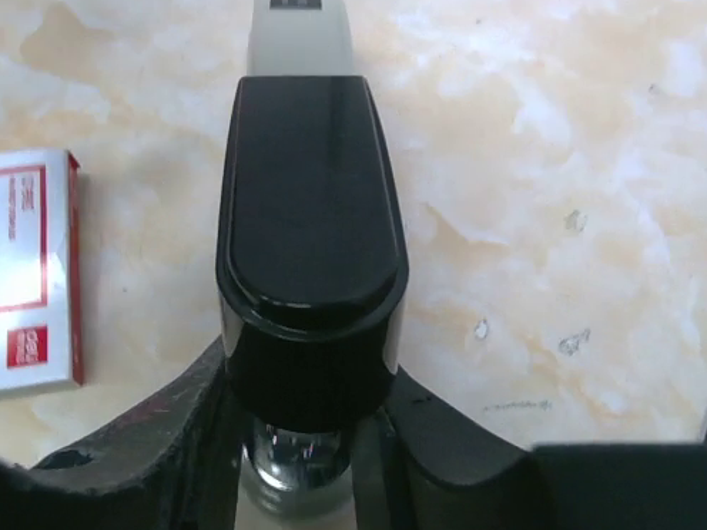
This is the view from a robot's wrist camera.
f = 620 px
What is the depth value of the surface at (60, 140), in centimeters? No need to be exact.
19cm.

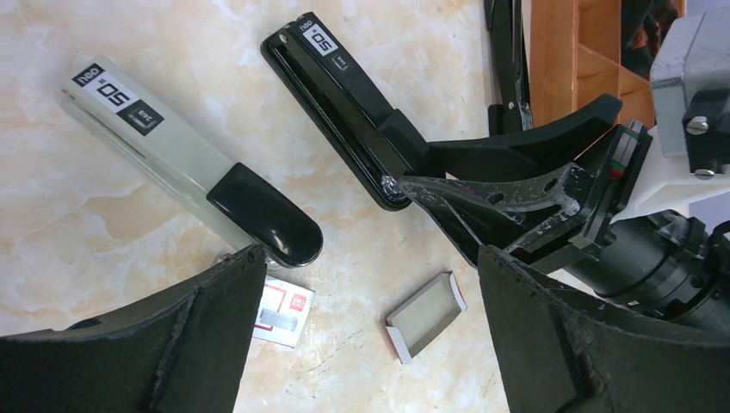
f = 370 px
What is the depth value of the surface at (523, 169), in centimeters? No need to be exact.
22cm.

